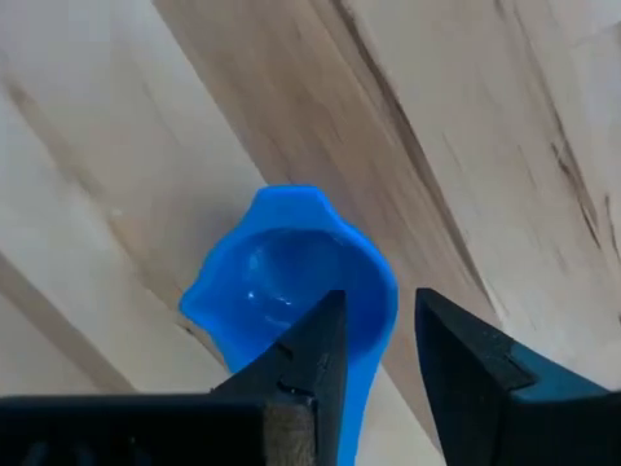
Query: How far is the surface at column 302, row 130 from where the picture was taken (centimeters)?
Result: Close to 12.0 cm.
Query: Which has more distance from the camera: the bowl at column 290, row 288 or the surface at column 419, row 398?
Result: The surface at column 419, row 398 is the more distant one.
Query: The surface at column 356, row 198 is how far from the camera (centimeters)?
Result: 12.8 cm, roughly.
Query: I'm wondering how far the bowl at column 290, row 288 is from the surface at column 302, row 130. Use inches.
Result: It's about 1.9 in.
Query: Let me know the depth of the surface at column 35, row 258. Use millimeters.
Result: Depth: 147 mm.
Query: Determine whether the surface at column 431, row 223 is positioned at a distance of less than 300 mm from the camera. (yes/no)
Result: yes
